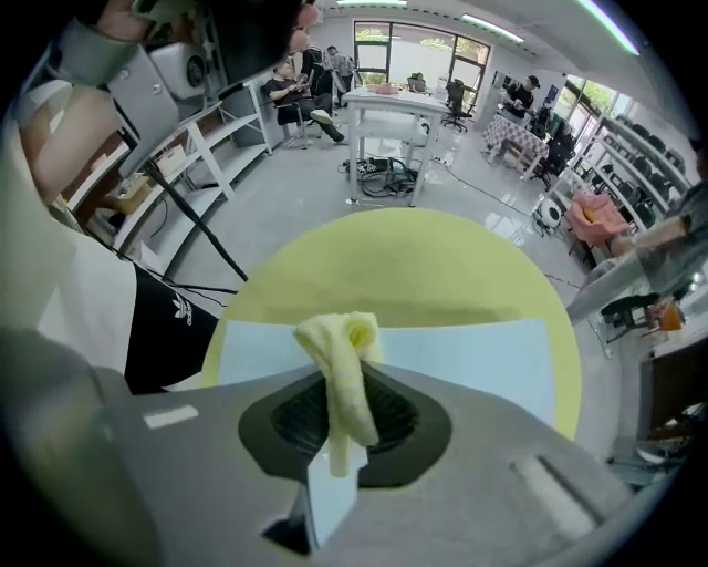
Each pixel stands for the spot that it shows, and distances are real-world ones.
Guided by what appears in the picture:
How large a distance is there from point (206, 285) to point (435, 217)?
1486 millimetres

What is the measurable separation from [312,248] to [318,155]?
2205mm

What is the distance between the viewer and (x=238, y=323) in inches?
5.08

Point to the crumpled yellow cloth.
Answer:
[341,344]

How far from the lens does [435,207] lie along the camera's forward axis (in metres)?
1.328

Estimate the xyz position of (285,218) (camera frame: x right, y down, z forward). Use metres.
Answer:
(-0.525, -0.499, 1.305)

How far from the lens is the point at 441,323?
0.183m

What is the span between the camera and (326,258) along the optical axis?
0.225 metres

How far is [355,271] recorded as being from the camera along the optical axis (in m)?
0.215

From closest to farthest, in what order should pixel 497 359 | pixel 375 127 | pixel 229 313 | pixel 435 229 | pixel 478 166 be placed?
1. pixel 497 359
2. pixel 229 313
3. pixel 435 229
4. pixel 375 127
5. pixel 478 166

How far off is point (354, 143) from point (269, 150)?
1691 mm

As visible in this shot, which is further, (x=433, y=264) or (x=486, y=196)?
(x=486, y=196)

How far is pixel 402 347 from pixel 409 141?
4.113ft

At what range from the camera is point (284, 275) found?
0.704 ft

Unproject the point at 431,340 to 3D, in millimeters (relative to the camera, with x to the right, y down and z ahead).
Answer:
(65, 49, 119)

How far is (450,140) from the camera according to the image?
2.235 m

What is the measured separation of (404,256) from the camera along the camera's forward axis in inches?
8.82

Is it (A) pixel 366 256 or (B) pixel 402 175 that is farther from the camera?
(B) pixel 402 175
